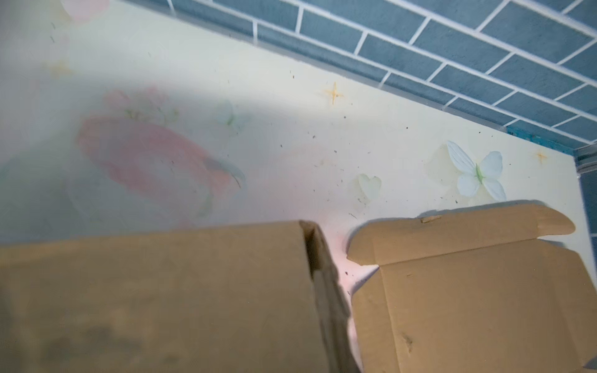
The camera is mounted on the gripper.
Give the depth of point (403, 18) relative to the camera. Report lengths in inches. Roughly 10.5 inches.
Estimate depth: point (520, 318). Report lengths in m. That's 0.280 meters.
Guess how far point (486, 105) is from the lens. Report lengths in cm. 36.1 centimeters.
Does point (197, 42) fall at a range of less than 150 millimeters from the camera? No
